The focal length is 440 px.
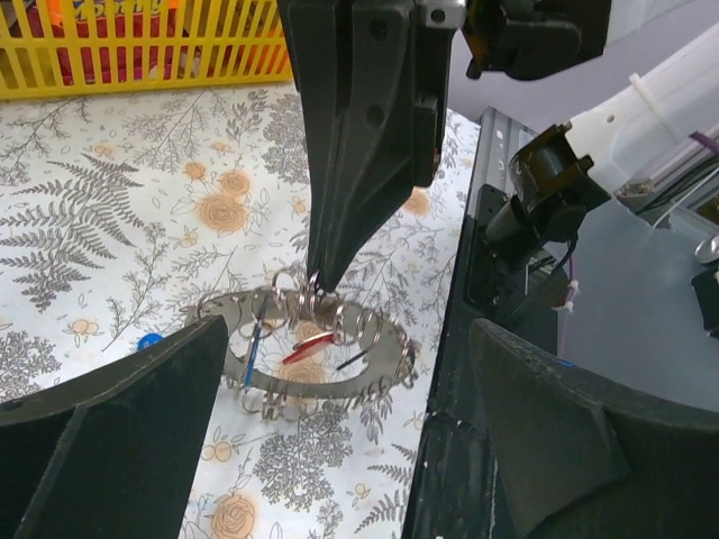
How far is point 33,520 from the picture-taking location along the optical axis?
63 millimetres

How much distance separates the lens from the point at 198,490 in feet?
0.93

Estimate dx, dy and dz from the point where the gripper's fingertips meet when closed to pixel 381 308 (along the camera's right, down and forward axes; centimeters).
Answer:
(3.0, 1.4, 26.5)

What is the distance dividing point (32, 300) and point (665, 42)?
759 mm

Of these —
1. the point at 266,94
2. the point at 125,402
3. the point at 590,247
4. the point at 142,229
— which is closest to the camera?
the point at 125,402

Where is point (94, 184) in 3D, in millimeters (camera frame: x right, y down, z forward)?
(-221, -77, 377)

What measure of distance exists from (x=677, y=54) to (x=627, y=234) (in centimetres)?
35.5

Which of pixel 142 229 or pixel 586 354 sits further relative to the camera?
pixel 586 354

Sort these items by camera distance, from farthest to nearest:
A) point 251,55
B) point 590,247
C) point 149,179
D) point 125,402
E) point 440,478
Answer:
point 590,247 → point 251,55 → point 149,179 → point 440,478 → point 125,402

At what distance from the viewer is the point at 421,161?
0.23m

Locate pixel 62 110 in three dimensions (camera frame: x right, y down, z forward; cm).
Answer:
(-26.9, -15.2, 40.7)

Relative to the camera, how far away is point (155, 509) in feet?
0.32

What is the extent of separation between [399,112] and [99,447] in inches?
6.90

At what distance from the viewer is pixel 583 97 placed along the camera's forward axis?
647mm

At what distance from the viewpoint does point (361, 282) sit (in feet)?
1.38

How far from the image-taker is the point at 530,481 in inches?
3.90

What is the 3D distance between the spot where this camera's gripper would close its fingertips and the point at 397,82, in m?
0.10

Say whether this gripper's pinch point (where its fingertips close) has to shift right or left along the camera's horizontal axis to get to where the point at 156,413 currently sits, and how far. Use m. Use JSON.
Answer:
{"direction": "left", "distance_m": 0.041}

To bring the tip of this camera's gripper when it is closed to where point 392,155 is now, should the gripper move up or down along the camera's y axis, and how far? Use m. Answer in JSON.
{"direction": "up", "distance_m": 0.076}

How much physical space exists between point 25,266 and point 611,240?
2.236ft

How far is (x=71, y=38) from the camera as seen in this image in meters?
0.36

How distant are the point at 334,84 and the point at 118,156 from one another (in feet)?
0.98

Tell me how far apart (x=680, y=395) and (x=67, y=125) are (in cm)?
70.0

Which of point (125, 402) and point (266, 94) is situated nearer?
point (125, 402)

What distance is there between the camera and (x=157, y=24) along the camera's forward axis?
1.289 ft

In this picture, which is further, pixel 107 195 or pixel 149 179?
pixel 149 179

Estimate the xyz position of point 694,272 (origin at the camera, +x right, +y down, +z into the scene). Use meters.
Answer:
(0.517, -0.002, 0.654)
